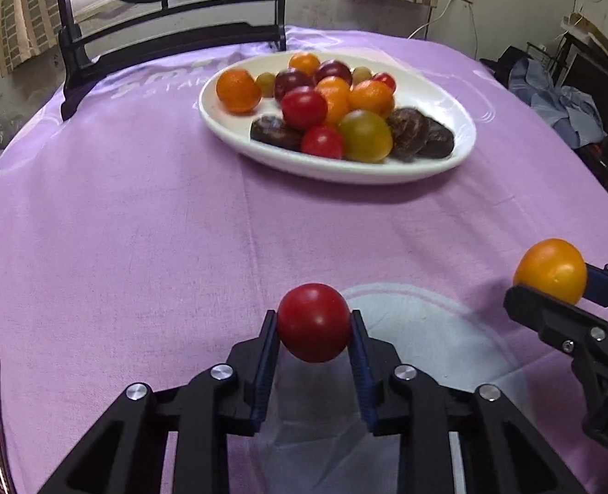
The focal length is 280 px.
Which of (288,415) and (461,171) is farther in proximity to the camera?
(461,171)

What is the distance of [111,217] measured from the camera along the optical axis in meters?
0.169

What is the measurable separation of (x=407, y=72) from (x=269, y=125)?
221 mm

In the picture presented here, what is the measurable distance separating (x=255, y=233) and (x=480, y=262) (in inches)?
5.83

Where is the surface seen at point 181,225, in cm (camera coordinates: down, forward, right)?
(-1.4, 16.8, -7.8)

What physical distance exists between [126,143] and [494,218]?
1.079 feet

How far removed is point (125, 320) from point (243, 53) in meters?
0.401

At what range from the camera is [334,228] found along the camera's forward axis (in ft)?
0.566

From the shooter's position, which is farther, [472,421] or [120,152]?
[120,152]

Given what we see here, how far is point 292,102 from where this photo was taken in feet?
0.542

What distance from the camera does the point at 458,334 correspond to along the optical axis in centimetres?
13.5

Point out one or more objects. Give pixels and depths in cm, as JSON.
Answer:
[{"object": "red tomato", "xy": [313, 322], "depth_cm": 10.4}, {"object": "white oval plate", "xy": [454, 107], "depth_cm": 23.6}]

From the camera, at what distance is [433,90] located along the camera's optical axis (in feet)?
0.852

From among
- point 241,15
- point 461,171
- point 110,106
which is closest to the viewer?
point 461,171

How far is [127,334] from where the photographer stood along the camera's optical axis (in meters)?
0.125

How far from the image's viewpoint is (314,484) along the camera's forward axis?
0.092 meters

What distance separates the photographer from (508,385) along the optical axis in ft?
0.379

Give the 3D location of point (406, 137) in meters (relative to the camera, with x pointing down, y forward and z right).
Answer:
(-0.079, 0.183, 0.072)
